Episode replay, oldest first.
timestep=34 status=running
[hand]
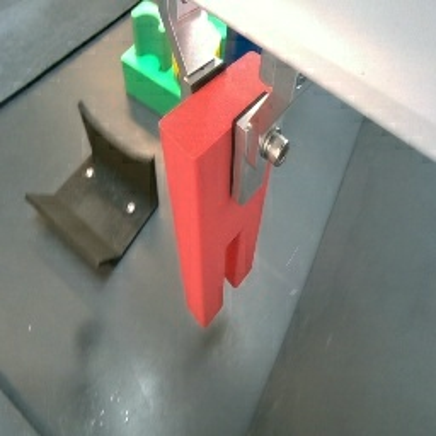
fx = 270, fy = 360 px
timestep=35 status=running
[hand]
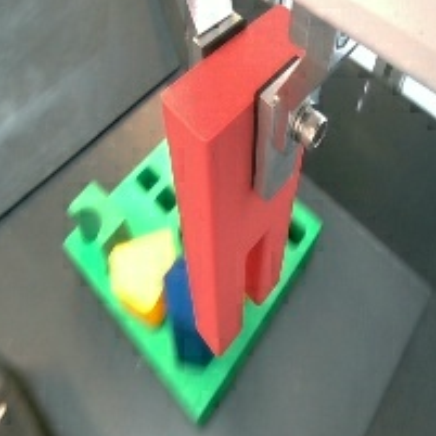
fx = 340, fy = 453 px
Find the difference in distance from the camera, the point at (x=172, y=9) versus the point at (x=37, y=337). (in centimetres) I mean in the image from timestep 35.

~16.2 cm

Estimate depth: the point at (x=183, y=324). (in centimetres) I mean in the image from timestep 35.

~27.7 cm

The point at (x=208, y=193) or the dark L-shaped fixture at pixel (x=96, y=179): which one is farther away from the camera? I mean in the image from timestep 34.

the dark L-shaped fixture at pixel (x=96, y=179)

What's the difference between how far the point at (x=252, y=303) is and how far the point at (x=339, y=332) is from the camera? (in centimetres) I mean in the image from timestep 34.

~6.0 cm

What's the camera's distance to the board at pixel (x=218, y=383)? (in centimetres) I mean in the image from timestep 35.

~34.8 cm

